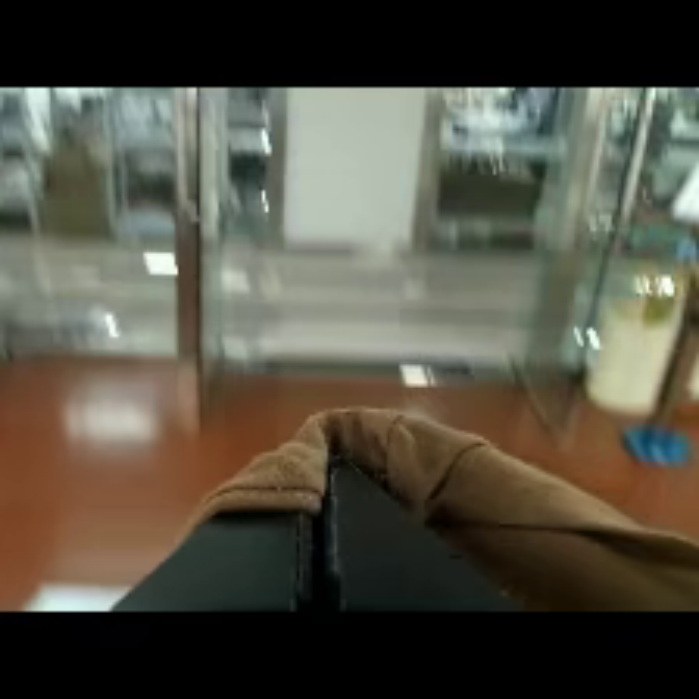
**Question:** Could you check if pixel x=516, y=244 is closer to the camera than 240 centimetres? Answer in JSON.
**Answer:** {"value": true}

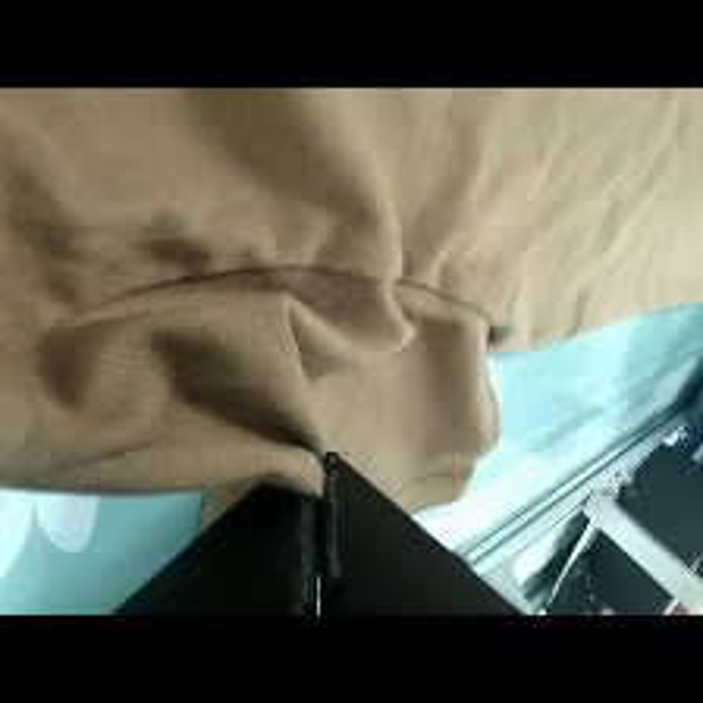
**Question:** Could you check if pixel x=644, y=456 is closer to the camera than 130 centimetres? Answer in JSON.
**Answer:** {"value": true}

